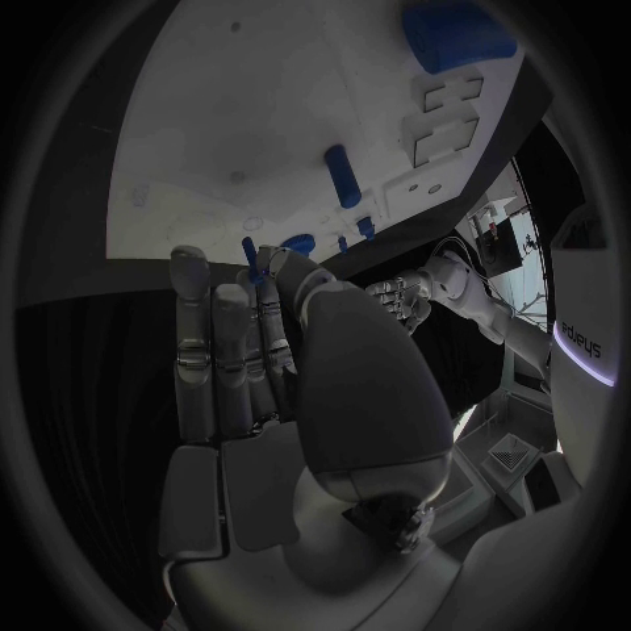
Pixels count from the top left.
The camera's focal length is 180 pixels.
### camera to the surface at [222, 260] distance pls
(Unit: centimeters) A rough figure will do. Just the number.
24

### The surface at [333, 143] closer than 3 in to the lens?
No.

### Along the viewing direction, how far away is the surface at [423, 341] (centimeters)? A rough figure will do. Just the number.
111

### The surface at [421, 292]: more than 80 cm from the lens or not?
No.

